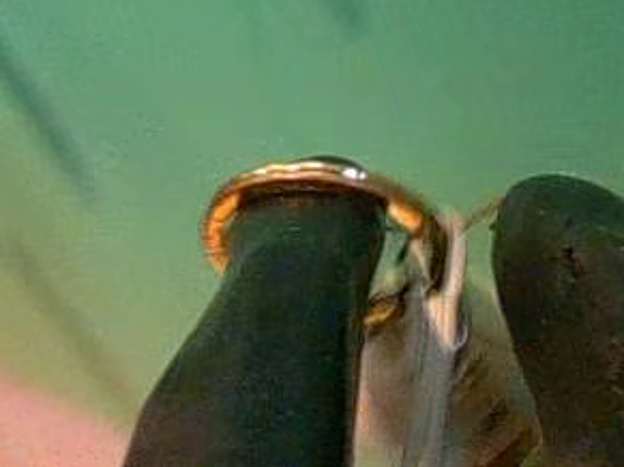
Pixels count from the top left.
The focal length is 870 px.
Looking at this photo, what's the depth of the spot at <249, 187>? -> About 98 millimetres.
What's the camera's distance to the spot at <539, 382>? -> About 80 millimetres.
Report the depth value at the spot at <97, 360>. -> About 329 millimetres.
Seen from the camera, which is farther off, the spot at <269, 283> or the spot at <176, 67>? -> The spot at <176, 67>.
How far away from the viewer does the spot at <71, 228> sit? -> About 243 millimetres.
